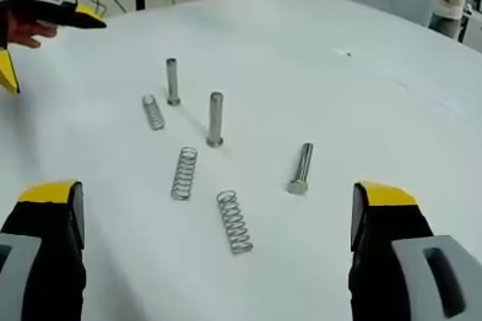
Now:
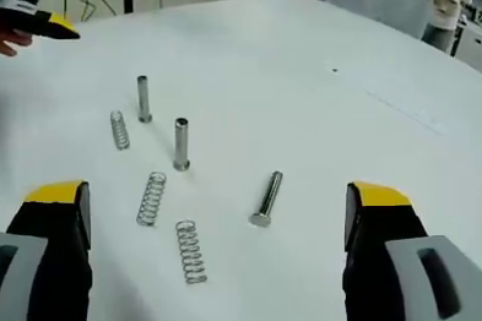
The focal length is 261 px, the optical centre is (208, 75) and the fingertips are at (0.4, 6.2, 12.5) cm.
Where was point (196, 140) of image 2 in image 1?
[226, 119]
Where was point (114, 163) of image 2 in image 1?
[148, 144]
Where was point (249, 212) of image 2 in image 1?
[285, 182]
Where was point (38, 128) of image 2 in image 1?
[66, 117]
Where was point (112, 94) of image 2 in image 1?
[136, 84]
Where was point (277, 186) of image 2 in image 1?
[309, 156]
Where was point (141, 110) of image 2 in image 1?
[170, 94]
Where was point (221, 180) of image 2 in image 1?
[254, 154]
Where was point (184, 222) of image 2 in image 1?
[225, 192]
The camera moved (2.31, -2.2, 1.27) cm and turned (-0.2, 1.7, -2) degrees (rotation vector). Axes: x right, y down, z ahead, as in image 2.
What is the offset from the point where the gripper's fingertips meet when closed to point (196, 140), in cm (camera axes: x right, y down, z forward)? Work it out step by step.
In image 1: (226, 119)
Lens distortion: small
With the camera's turn undone = (226, 119) rotated by (0.2, -1.7, 2) degrees = (217, 118)
Parallax in y = 118 - 140 = -22 px
Pixels from centre = 118 - 75 = 43 px
Depth = (focal length * move down - pixels from centre * move ahead) / parallax = (261 * (-2.2) - 43 * 1.27) / (-22) = (-574.2 - 54.61) / (-22) = -628.81 / (-22) = 28.6 cm
Right of the camera: about -1.4 cm
Down from the camera: about 7.3 cm
Offset = (right, down, depth) - fingertips = (-1.4, 7.3, 28.6) - (0.4, 6.2, 12.5) = (-1.8, 1.1, 16.1) cm
Between the fingers? no
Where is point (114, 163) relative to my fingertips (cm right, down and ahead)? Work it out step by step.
In image 1: (148, 144)
Lens distortion: too large to triangulate
Depth: about 24.0 cm
Right of the camera: about -9.5 cm
Down from the camera: about 8.9 cm
Offset = (right, down, depth) - fingertips = (-9.5, 8.9, 24.0) - (0.4, 6.2, 12.5) = (-9.9, 2.7, 11.5) cm
Between the fingers? no
